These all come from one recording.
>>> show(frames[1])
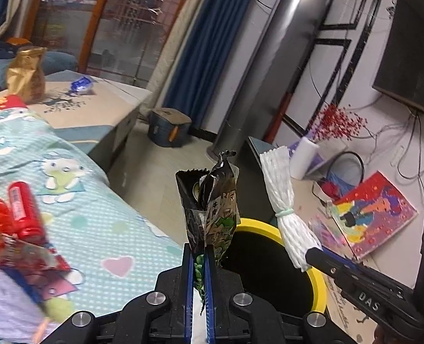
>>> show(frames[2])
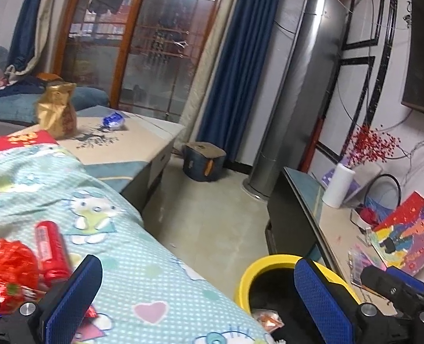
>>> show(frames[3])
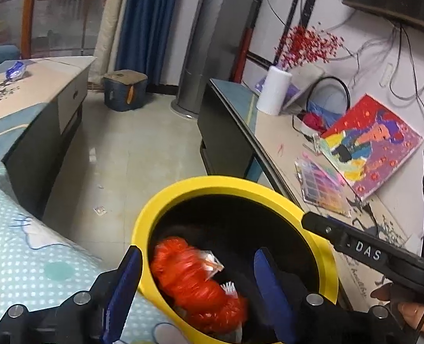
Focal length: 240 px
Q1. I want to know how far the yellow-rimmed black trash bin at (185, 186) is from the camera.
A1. 34.2 centimetres

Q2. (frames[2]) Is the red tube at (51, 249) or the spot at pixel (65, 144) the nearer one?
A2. the red tube at (51, 249)

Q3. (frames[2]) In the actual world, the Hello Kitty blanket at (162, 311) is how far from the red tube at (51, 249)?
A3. 13.9 centimetres

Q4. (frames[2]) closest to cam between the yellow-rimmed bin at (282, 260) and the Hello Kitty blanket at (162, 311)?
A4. the Hello Kitty blanket

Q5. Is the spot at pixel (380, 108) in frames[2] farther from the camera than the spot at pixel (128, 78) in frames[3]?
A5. no

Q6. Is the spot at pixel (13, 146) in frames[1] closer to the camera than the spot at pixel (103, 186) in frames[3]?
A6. yes

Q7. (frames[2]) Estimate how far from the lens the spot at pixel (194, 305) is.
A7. 23.0 centimetres

